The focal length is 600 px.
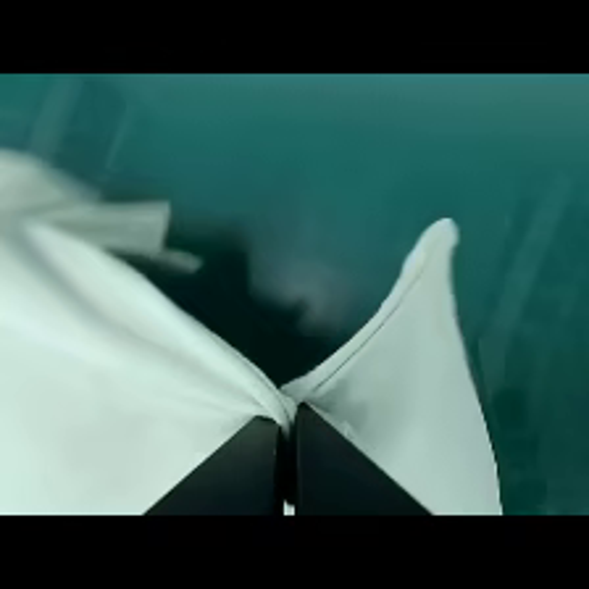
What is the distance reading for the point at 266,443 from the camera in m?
0.134

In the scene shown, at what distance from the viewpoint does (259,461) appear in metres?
0.124

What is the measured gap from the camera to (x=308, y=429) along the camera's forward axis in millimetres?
142

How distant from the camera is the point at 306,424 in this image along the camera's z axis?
14.6cm

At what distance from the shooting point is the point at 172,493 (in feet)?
0.357

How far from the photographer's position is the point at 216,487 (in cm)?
11.1
